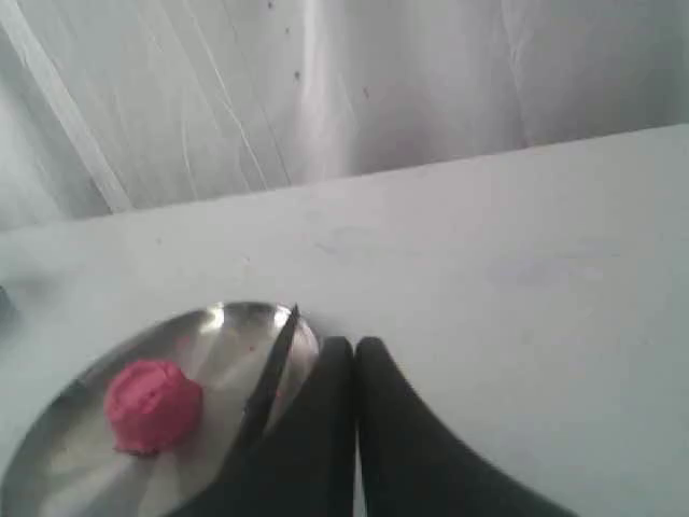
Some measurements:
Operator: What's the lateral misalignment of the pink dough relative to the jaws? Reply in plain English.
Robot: The left-right offset of the pink dough with respect to the end effector is 14.9 cm to the left.
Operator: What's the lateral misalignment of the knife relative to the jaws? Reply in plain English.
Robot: The left-right offset of the knife with respect to the end effector is 5.9 cm to the left.
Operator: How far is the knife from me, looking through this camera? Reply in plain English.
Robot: The camera is separated from the knife by 46.0 cm.
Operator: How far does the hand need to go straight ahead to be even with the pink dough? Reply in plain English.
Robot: Looking down the gripper's axis, the fingertips are behind the pink dough by 25.2 cm.
